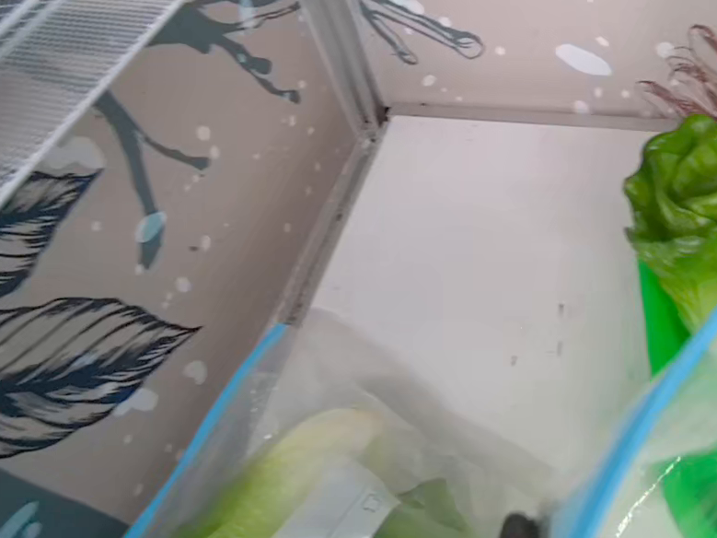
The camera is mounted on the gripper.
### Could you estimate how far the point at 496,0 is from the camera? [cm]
about 61.9 cm

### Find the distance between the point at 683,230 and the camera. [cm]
about 37.1 cm

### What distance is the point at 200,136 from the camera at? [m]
about 0.574 m

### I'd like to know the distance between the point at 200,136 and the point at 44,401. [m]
about 0.213 m

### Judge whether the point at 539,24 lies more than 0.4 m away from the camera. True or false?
true

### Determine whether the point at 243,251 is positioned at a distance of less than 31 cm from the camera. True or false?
false

